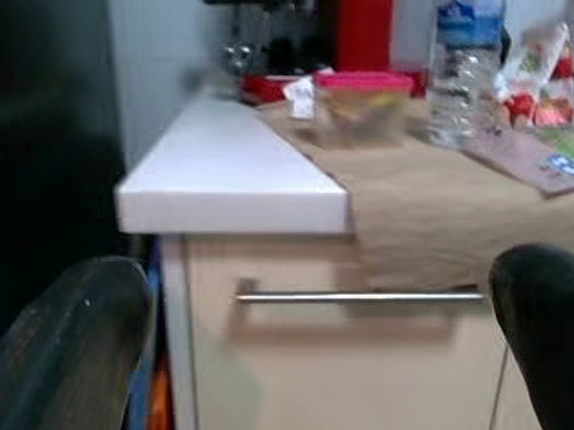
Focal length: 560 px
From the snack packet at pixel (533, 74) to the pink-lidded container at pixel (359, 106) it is 18 cm.
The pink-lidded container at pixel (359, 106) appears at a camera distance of 51 cm.
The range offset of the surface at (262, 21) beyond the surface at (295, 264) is 43 cm.
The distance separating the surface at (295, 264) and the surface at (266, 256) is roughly 2 cm.
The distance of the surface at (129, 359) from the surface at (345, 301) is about 36 cm.
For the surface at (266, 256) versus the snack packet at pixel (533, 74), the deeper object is the snack packet at pixel (533, 74).
